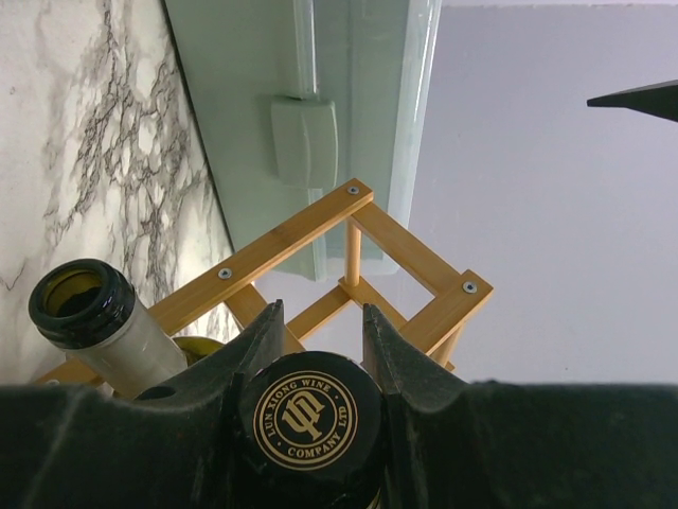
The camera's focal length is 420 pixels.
distance from camera to the point at [209, 316]	0.46 m.
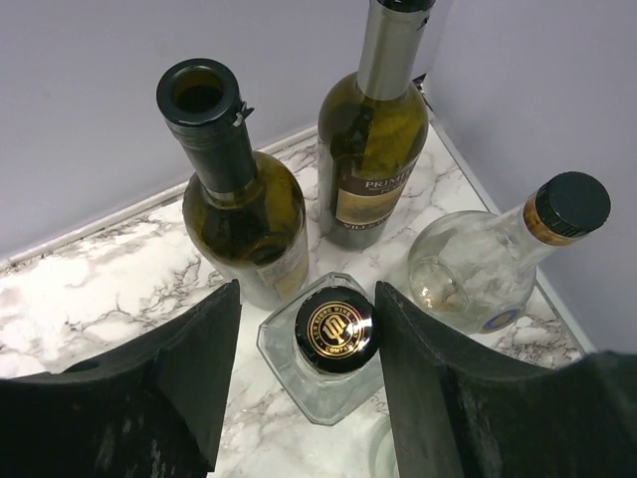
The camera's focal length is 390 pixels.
distance from camera to the point at [325, 375]	0.14 m.
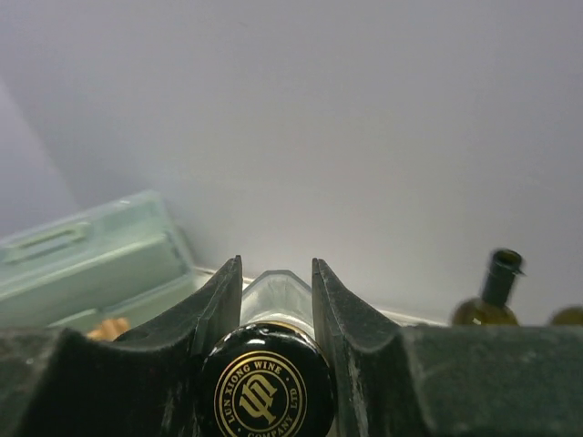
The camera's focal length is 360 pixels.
distance from camera to the point at [171, 35]	0.53 m.
